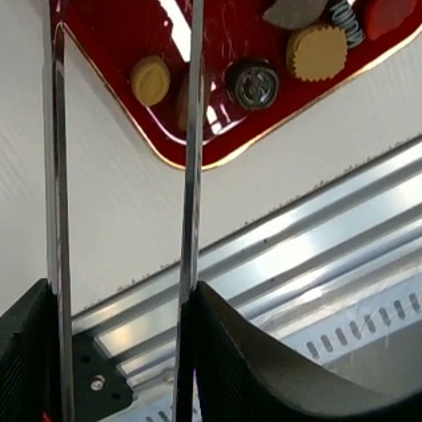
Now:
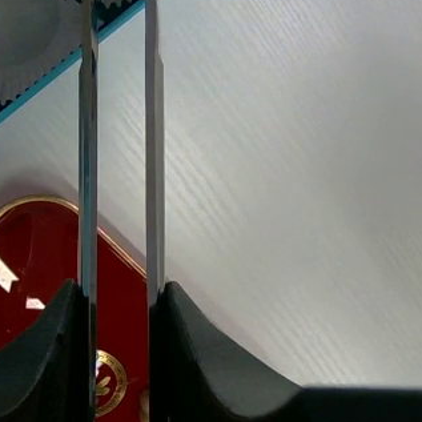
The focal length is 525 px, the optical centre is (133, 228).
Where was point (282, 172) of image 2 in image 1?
out of view
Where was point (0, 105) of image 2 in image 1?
out of view
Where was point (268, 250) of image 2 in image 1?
out of view
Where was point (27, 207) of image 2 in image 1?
out of view
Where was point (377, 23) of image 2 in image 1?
out of view
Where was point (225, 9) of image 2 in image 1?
out of view
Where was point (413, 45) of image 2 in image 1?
out of view
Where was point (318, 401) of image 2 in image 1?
on the gripper
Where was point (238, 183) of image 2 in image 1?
out of view
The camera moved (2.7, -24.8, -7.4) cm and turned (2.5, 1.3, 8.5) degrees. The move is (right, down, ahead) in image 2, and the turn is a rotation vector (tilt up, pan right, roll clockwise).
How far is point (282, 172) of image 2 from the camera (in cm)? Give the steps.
Match in image 1: out of view, so can't triangulate
Depth by eye ~ 29.0 cm
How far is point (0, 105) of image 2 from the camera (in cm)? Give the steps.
Match in image 1: out of view, so can't triangulate
Depth by eye ~ 22.9 cm
